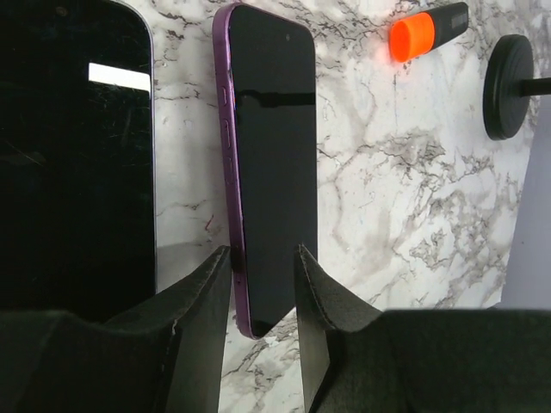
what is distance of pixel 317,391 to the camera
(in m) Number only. 0.065
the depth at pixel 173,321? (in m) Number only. 0.069
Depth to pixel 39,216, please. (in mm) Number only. 110
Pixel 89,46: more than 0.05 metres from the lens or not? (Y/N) Y
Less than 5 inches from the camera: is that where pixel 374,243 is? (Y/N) N
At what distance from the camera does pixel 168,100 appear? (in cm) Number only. 13.9
